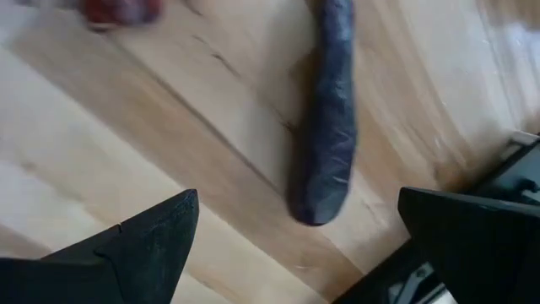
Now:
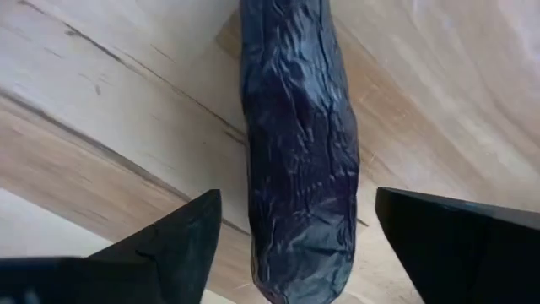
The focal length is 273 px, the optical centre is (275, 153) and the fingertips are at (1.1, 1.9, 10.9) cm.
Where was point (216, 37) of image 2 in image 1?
[287, 69]
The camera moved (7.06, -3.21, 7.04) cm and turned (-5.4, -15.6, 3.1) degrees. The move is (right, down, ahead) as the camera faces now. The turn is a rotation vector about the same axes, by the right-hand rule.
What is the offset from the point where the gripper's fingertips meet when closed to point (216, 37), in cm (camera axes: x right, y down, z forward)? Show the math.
In image 1: (287, 69)
Lens distortion: small
Without the rotation = (287, 69) rotated by (5.4, 15.6, -3.1) degrees = (360, 32)
Shift in x = 360 - 216 = 144 px
Pixels from centre = 360 - 275 = 85 px
Depth = (focal length × move right - pixels from centre × move ahead) / shift = (273 × 7.06 - 85 × 7.04) / 144 = (1927.38 - 598.4) / 144 = 1328.98 / 144 = 9.2 cm
Right of the camera = (x - centre x) × depth / focal length = (216 - 275) × 9.2 / 273 = -2.0 cm
Down from the camera = (y - centre y) × depth / focal length = (37 - 153) × 9.2 / 273 = -3.9 cm
Offset = (right, down, depth) - fingertips = (-2.0, -3.9, 9.2) - (1.1, 1.9, 10.9) = (-3.1, -5.8, -1.7) cm
If I closed now, would that point be between the fingertips? no
